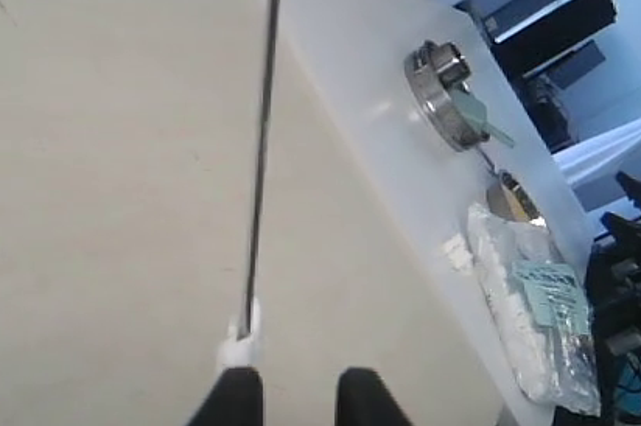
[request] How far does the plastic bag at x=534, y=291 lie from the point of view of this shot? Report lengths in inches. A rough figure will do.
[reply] About 40 in.
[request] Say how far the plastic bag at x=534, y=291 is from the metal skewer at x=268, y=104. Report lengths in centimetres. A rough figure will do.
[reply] About 48 cm.
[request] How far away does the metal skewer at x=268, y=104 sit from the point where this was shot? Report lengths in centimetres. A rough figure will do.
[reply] About 75 cm.
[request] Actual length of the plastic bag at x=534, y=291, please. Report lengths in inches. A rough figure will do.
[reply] About 11 in.
